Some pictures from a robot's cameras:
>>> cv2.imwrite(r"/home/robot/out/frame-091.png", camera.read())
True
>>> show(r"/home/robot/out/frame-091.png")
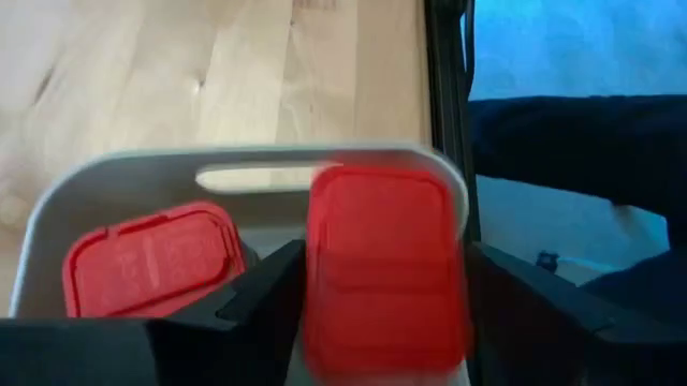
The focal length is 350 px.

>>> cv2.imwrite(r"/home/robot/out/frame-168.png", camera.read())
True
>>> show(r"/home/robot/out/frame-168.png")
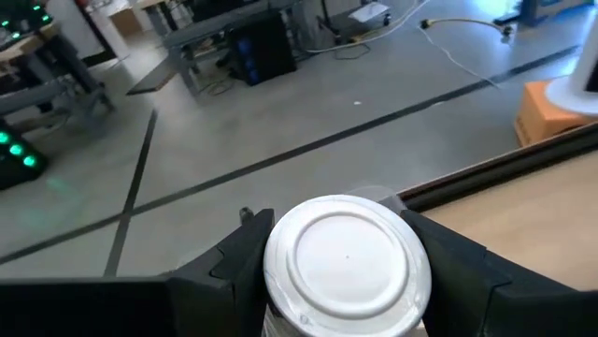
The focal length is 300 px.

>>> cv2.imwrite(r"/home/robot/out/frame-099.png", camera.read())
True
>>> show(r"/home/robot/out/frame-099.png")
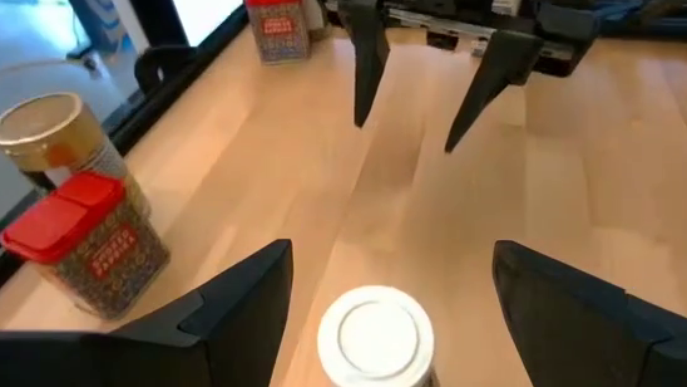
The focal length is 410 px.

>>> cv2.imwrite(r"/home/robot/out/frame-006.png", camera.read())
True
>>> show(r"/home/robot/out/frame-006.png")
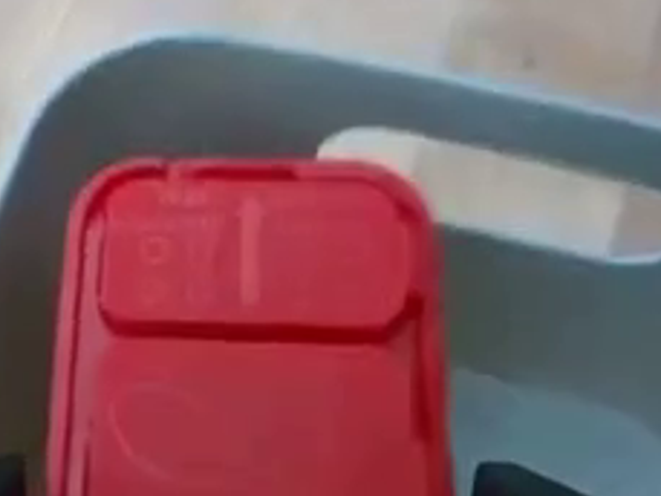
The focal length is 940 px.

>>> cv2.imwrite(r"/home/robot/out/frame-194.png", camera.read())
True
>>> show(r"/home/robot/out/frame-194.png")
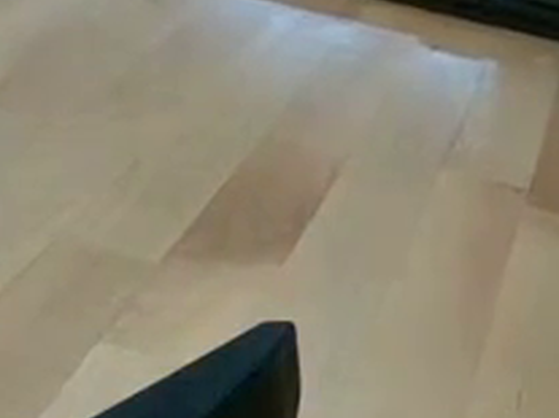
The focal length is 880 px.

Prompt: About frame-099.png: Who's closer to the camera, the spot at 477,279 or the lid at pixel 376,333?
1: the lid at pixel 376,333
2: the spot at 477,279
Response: 1: the lid at pixel 376,333

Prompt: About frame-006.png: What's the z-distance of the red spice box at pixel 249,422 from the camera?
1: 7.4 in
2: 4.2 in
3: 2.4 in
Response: 2: 4.2 in

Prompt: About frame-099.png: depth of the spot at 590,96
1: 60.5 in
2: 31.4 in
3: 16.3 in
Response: 3: 16.3 in

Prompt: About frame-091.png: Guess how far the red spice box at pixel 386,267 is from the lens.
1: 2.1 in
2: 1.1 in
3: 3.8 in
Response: 3: 3.8 in

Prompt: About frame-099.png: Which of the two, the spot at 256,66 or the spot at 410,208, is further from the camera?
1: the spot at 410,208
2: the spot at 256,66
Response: 2: the spot at 256,66

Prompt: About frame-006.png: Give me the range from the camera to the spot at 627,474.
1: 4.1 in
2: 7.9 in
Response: 2: 7.9 in

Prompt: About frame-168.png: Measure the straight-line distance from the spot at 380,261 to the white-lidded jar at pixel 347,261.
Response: 0.4 in

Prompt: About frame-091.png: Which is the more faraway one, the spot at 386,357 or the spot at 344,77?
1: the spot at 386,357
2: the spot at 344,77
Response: 2: the spot at 344,77

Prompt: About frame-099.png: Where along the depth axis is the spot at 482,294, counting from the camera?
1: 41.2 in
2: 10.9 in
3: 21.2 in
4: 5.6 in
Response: 2: 10.9 in

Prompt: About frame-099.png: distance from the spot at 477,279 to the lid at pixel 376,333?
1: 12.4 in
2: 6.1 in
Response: 2: 6.1 in

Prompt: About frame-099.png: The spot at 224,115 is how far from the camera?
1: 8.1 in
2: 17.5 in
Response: 2: 17.5 in

